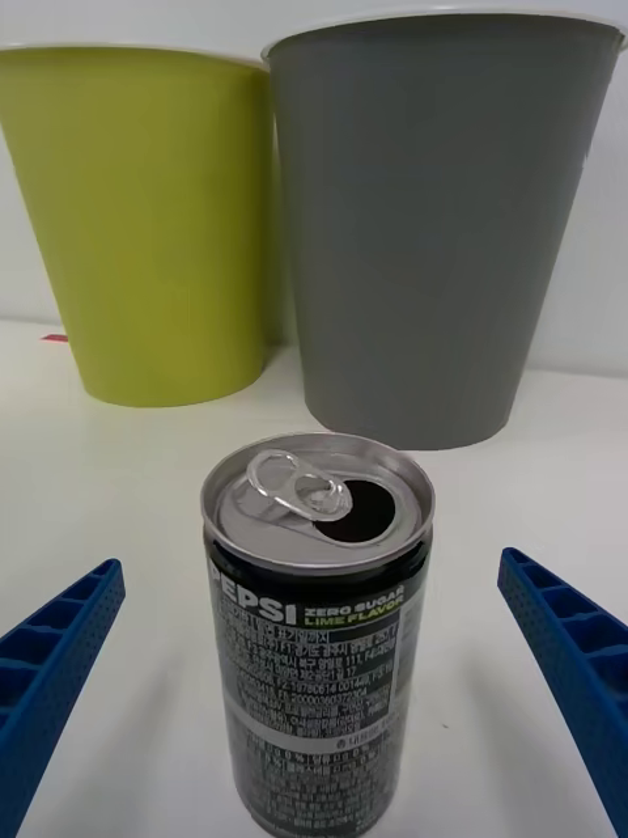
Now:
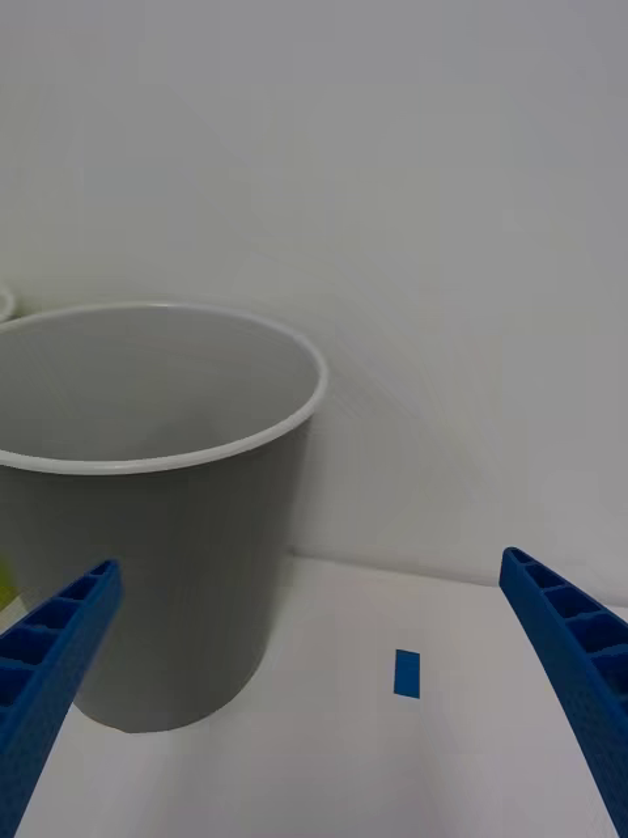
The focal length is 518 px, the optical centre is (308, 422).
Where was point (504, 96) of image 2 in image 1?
out of view
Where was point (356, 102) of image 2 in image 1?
out of view
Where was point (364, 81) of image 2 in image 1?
out of view
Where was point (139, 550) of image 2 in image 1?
[474, 165]
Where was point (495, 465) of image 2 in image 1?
out of view
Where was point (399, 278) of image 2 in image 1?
out of view
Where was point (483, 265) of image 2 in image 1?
out of view
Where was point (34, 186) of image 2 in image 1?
out of view
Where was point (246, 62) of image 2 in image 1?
out of view
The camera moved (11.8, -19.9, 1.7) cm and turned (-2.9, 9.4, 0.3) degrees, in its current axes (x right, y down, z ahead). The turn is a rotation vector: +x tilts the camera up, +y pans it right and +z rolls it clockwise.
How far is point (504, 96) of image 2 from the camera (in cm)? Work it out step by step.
Same point in image 1: out of view, so can't triangulate
Depth by eye ≈ 28.4 cm
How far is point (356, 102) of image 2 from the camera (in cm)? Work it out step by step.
Same point in image 1: out of view, so can't triangulate
Depth by eye ≈ 29.6 cm
